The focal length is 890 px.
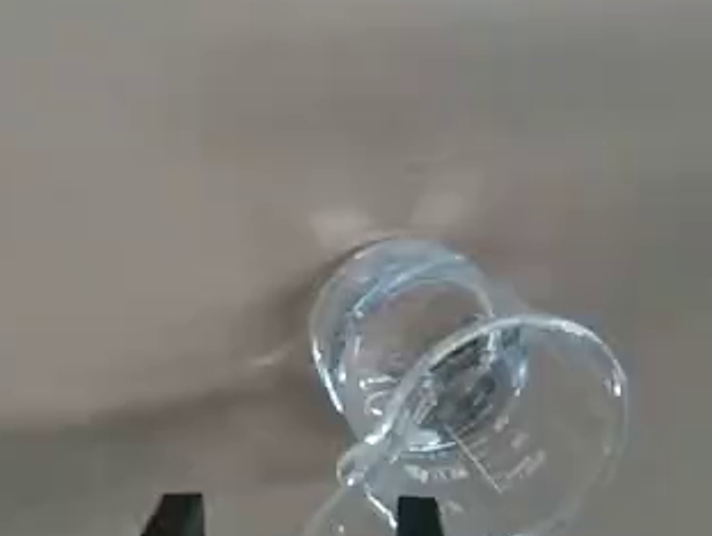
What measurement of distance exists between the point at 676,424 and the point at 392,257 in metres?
0.122

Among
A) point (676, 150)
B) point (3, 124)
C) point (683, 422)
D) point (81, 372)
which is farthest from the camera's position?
point (683, 422)

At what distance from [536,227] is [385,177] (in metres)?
0.049

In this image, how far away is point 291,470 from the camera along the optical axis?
0.851 feet

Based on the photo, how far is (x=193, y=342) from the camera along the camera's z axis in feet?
0.786

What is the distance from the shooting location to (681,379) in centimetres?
28.9

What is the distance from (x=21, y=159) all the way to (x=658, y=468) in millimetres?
221

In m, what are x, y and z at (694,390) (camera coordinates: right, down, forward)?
(0.111, 0.040, 0.292)

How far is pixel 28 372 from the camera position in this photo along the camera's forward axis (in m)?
0.229

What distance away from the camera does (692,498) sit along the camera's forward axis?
30.5cm

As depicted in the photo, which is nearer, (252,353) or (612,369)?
(252,353)

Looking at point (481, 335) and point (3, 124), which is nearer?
point (3, 124)

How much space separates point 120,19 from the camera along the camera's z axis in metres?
0.211

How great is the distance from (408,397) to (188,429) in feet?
0.203

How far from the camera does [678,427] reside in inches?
11.60

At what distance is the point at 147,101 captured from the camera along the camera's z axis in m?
0.218

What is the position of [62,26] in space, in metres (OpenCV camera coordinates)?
(-0.069, -0.057, 0.207)

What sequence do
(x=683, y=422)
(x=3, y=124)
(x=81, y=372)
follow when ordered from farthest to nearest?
(x=683, y=422) > (x=81, y=372) > (x=3, y=124)

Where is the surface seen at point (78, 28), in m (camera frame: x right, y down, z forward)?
(-0.066, -0.057, 0.209)

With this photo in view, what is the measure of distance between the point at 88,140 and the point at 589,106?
5.40 inches

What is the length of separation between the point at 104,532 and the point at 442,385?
0.103m

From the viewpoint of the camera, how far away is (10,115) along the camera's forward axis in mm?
210

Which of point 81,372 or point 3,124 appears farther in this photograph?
point 81,372
